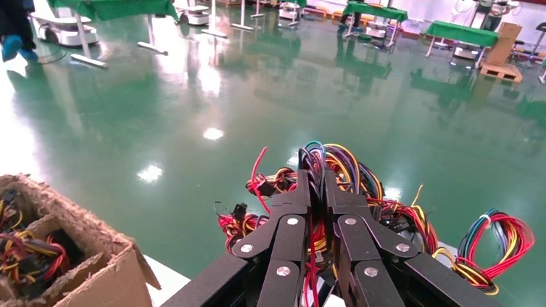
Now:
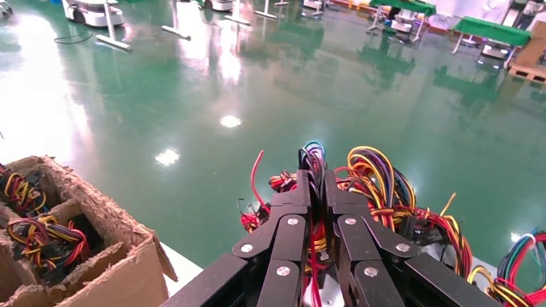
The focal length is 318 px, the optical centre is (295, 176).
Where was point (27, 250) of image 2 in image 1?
[4, 266]
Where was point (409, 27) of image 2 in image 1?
[383, 33]
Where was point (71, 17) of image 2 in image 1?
[43, 37]
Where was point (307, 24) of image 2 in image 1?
[284, 34]
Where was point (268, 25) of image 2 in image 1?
[245, 36]
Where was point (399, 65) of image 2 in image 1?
[376, 70]
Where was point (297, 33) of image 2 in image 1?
[275, 44]
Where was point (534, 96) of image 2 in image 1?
[505, 94]
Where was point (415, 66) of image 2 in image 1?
[391, 70]
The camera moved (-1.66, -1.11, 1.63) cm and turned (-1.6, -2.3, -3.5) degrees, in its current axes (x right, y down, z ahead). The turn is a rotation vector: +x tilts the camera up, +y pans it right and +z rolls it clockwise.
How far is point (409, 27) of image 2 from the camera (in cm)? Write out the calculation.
Same point in image 1: (383, 33)
Lens distortion: small
Corrected for the turn = (383, 33) rotated by (1.6, 2.3, 3.5) degrees = (407, 27)
Parallax in x = 407 - 409 = -2 px, too small to triangulate
Depth ~ 412.1 cm
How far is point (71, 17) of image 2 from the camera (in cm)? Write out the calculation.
Same point in image 1: (43, 37)
Lens distortion: small
Corrected for the turn = (43, 37) rotated by (1.6, 2.3, 3.5) degrees = (69, 16)
Parallax in x = 69 - 71 = -2 px, too small to triangulate
Depth ~ 287.9 cm
